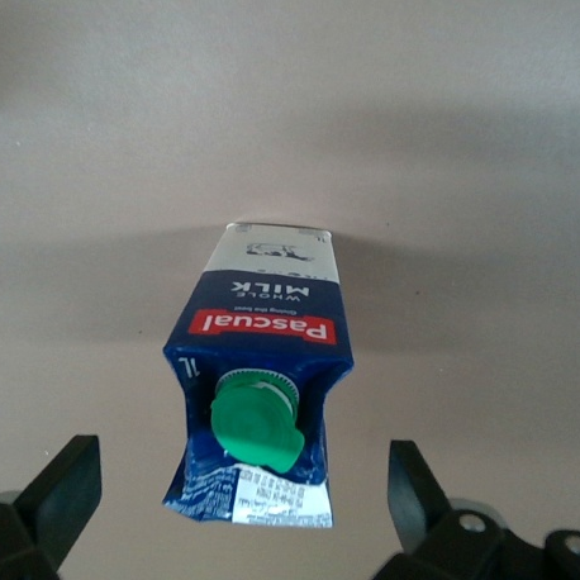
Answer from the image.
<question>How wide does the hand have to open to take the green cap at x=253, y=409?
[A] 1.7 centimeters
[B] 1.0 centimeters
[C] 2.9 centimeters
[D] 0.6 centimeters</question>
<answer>[C]</answer>
